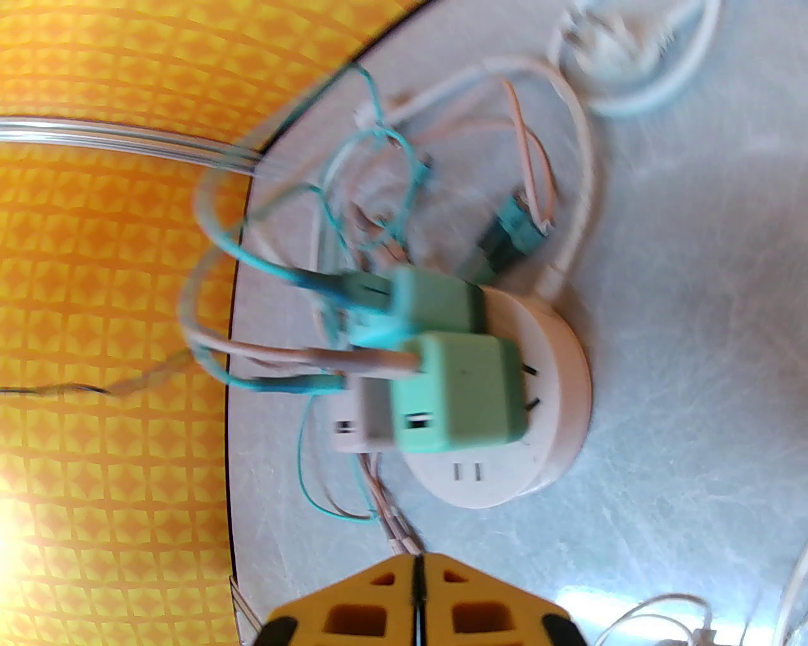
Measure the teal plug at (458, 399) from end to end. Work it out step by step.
Real span ≈ 3.8 cm
Edges: (454, 334), (462, 448)
Apparent span = sqrt((462 - 454)^2 + (448 - 334)^2) = 114 px
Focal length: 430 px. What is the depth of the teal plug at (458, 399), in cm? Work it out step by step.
Distance from the camera = focal length * real span / apparent span = 430 * 3.8 / 114 = 14.3 cm
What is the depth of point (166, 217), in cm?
57.5
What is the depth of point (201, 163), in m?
0.594
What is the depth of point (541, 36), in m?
0.192
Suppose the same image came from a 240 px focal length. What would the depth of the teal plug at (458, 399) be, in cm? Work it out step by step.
Distance from the camera = focal length * real span / apparent span = 240 * 3.8 / 114 = 8.0 cm
